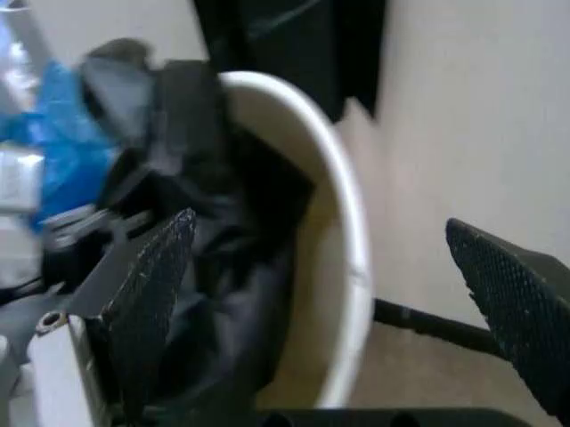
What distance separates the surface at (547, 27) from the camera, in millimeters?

308 mm

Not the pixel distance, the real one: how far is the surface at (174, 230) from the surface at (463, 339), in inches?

26.4 in

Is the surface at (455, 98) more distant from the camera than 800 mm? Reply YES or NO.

NO

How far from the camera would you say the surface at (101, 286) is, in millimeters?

75 mm

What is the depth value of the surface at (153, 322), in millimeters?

87 mm

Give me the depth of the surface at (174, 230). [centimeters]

10.2 cm

